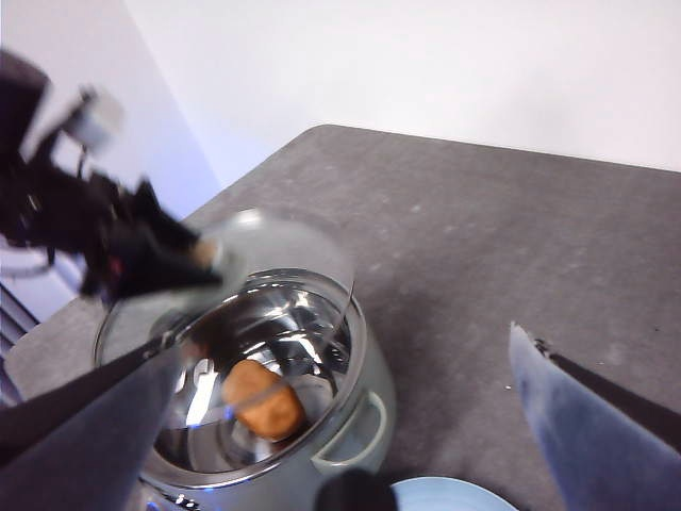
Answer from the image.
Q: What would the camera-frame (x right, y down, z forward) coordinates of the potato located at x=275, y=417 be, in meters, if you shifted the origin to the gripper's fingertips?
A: (-0.068, 0.124, 0.307)
